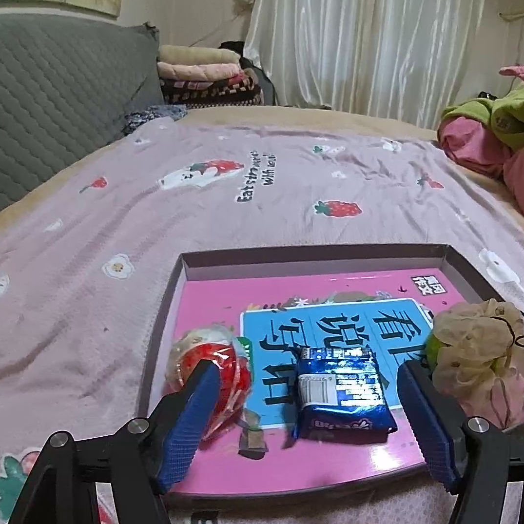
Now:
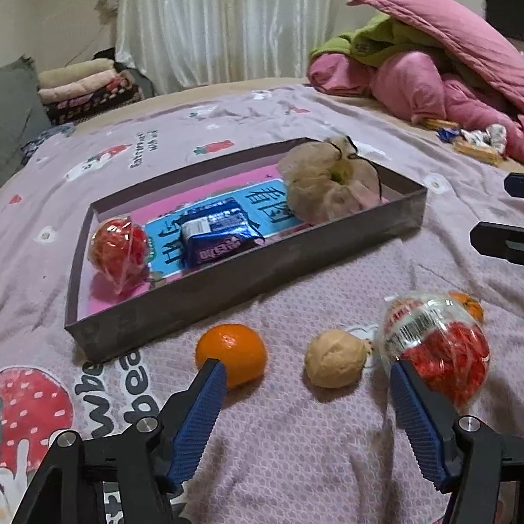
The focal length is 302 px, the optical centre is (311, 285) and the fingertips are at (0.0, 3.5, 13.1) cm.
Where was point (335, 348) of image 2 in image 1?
out of view
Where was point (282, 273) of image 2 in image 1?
[404, 477]
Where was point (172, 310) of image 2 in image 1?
[267, 500]
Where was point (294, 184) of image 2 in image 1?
[451, 369]
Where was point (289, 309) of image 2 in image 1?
[398, 523]
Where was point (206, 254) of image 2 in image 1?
[323, 425]
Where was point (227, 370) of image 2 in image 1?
out of view
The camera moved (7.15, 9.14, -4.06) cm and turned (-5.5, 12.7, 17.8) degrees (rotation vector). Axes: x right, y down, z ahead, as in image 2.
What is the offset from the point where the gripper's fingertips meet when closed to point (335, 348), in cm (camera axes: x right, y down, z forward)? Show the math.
In image 1: out of view, so can't triangulate
Depth by eye ~ 15.1 cm
Right of the camera = (x - centre x) * depth / focal length = (335 - 311) * 15.1 / 302 = 1.2 cm
Down from the camera = (y - centre y) * depth / focal length = (348 - 285) * 15.1 / 302 = 3.1 cm
From the fingertips = (right, down, depth) - fingertips = (1.2, 3.1, 15.1) - (0.0, 3.5, 13.1) = (1.2, -0.4, 2.0) cm
Between the fingers? no
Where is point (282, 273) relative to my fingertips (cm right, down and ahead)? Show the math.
In image 1: (404, 477)
Lens distortion: too large to triangulate
Depth by eye ~ 20.8 cm
Right of the camera = (x - centre x) * depth / focal length = (282 - 311) * 20.8 / 302 = -2.0 cm
Down from the camera = (y - centre y) * depth / focal length = (273 - 285) * 20.8 / 302 = -0.8 cm
From the fingertips = (right, down, depth) - fingertips = (-2.0, -0.8, 20.8) - (0.0, 3.5, 13.1) = (-2.0, -4.3, 7.7) cm
Between the fingers? no
